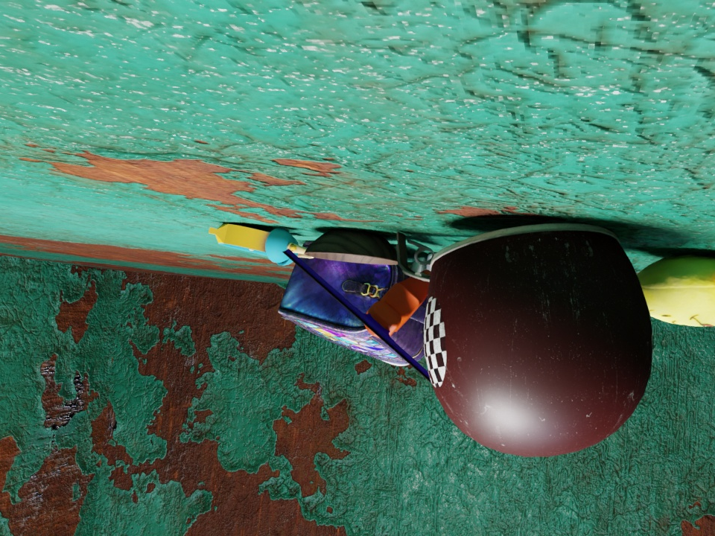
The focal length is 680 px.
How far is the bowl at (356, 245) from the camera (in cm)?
83.9
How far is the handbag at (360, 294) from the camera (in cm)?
101.8
